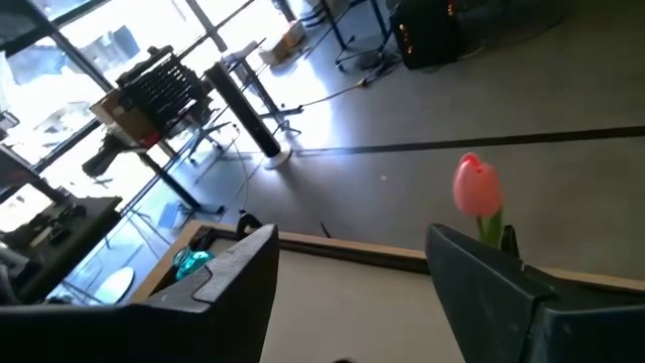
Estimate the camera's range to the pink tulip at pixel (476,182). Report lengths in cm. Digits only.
21.4

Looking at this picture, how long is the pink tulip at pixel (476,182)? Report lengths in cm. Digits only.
4.3

